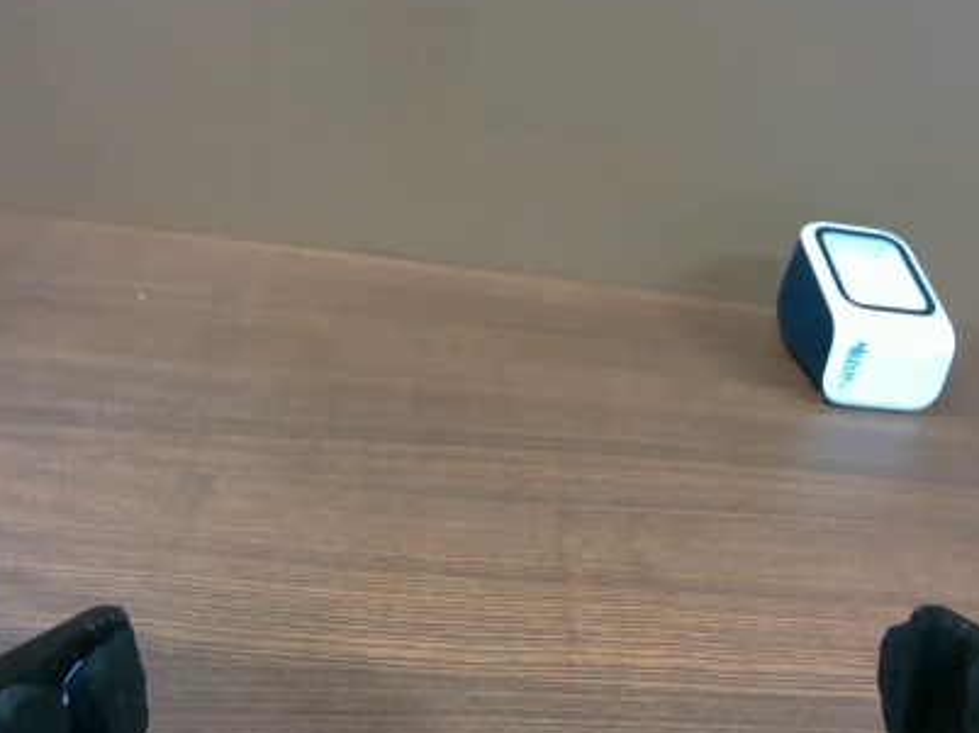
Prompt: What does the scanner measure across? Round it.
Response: ~5 inches

